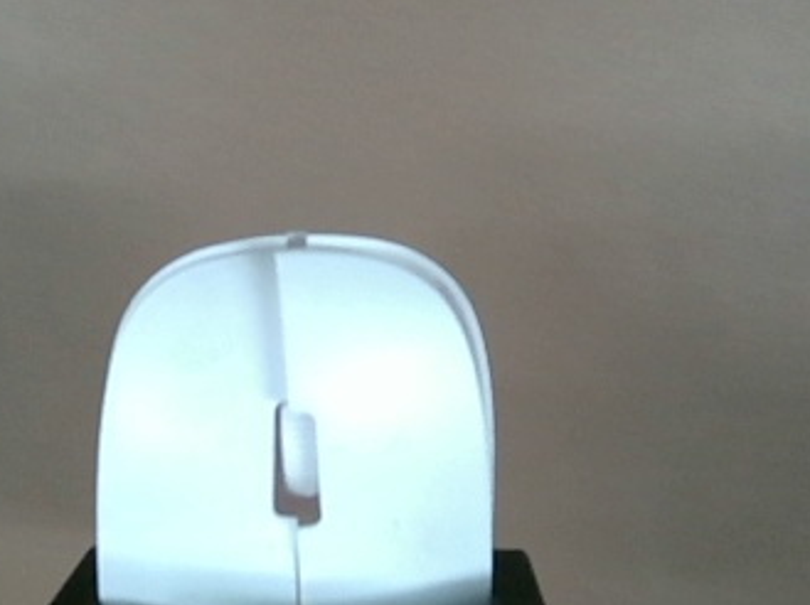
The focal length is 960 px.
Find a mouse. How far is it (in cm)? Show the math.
Position in the image: (294, 466)
Opposite edges: (97, 539), (491, 539)
Size in pixels = 491 - 97 = 394 px
Physical size ~ 5.8 cm
Distance = focal length * physical size / size in pixels = 960 * 5.8 / 394 = 14.1 cm
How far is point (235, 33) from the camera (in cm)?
29.2
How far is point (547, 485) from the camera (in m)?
0.317
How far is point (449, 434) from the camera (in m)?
0.139
